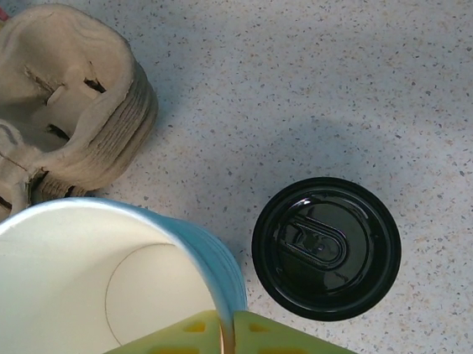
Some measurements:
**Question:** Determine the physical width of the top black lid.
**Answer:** 3.5 inches

